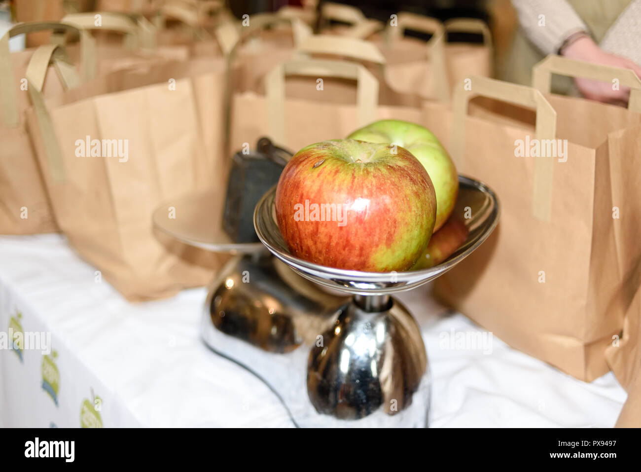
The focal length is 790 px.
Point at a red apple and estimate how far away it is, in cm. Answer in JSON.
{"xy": [356, 206], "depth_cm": 47.9}
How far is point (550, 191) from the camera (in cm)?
60.0
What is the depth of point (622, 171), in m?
0.576
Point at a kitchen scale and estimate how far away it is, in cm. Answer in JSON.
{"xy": [320, 316], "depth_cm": 58.8}
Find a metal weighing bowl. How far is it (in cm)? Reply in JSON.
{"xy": [384, 279], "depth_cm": 46.9}
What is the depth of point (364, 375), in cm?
54.6
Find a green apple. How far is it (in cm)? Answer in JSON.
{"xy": [422, 153], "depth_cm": 55.3}
